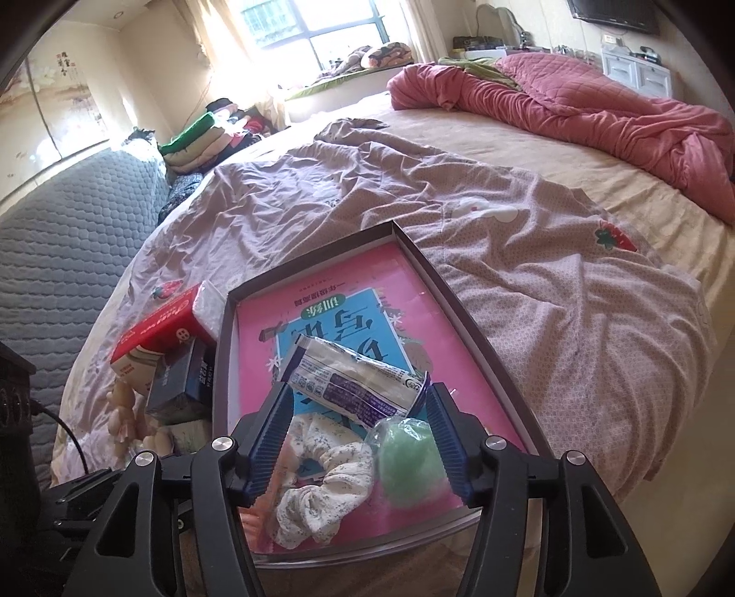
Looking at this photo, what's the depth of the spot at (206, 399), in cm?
It's about 22.5 centimeters away.
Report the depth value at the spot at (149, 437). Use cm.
Depth: 20.8 centimeters.
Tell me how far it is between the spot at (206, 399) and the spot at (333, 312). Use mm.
I'd say 154 millimeters.
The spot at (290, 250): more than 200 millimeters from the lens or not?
yep
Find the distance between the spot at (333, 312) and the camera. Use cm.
Estimated at 28.9 centimeters.
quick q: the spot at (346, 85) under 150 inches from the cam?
yep
